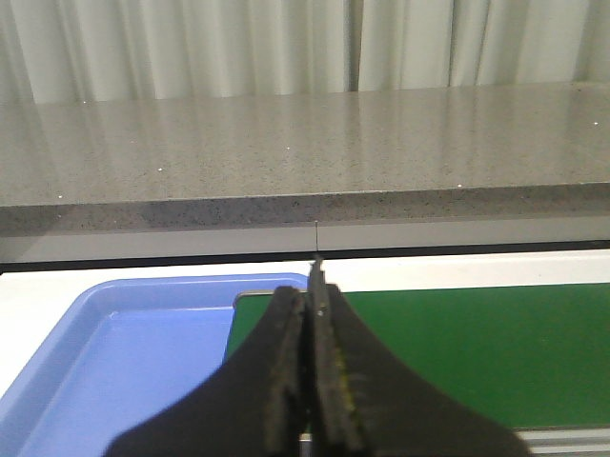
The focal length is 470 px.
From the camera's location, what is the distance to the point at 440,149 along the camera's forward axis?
28.16 inches

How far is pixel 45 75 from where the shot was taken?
3.702ft

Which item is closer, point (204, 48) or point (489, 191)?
point (489, 191)

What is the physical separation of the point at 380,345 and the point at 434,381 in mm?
274

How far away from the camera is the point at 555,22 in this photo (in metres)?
1.098

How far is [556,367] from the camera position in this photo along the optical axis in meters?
0.336

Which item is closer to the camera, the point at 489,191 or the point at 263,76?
the point at 489,191

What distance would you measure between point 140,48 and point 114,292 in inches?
30.66

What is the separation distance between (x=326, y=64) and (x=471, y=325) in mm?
874

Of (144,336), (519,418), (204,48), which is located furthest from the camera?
(204,48)

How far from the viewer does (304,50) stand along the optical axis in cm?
113.3

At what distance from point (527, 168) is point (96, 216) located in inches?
21.83

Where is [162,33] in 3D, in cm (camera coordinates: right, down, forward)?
(-33.5, -40.6, 110.0)

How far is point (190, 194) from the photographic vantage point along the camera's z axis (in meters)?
0.587

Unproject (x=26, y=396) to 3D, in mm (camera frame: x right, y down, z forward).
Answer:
(-231, 157, 389)

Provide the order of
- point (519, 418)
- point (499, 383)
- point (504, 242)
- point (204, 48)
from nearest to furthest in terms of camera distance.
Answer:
point (519, 418) → point (499, 383) → point (504, 242) → point (204, 48)

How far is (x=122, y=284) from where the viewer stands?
0.522 m

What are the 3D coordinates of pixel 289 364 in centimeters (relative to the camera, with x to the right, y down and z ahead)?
(-0.3, 2.8, 8.3)

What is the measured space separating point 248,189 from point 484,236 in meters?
0.312

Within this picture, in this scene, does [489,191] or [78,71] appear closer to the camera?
[489,191]

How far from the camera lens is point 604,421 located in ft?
0.961

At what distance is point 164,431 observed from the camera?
60 mm

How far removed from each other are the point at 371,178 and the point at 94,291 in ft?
1.180
